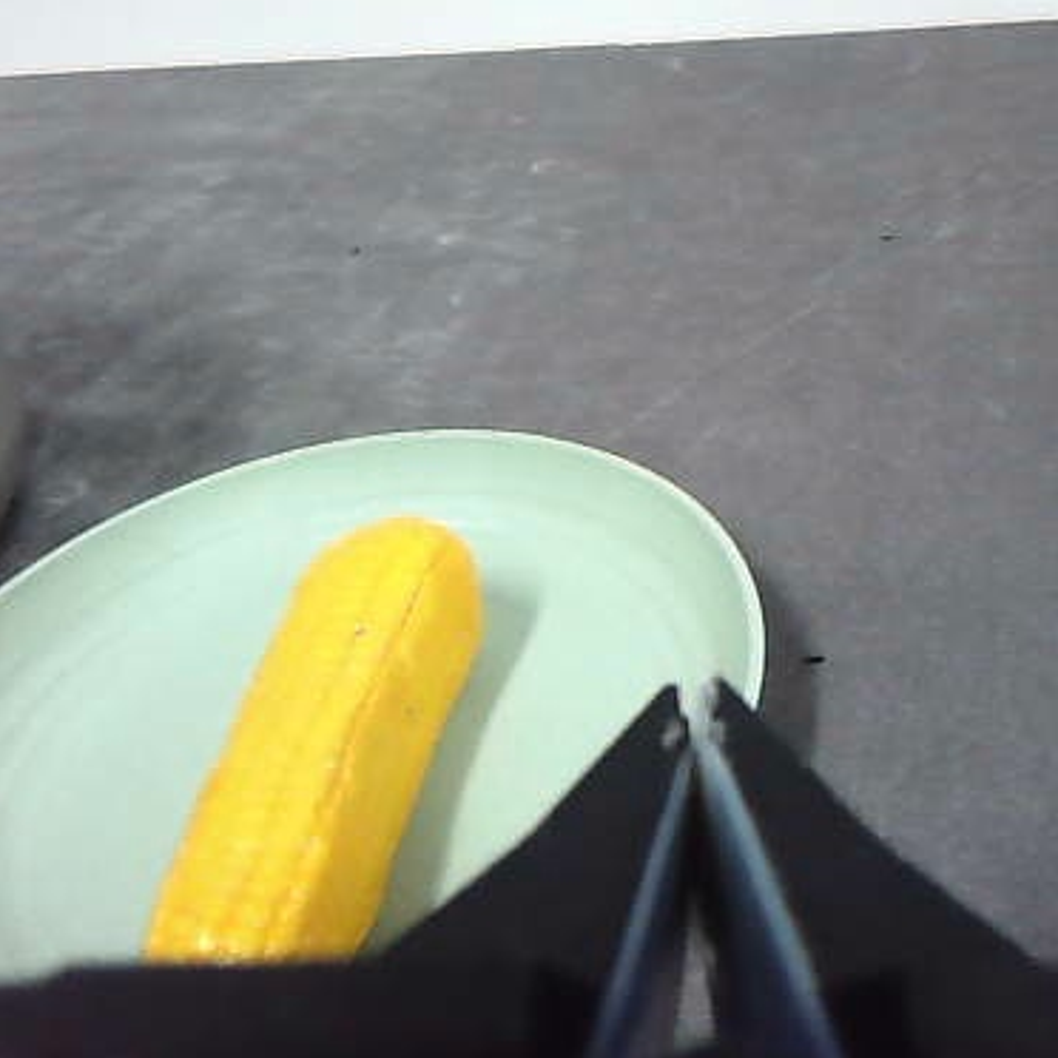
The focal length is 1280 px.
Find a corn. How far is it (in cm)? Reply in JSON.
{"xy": [280, 877], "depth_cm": 22.8}
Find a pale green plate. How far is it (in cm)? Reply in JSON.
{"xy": [12, 797], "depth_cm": 29.3}
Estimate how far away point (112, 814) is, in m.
0.288
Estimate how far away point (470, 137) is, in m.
0.663
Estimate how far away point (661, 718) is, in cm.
11.9
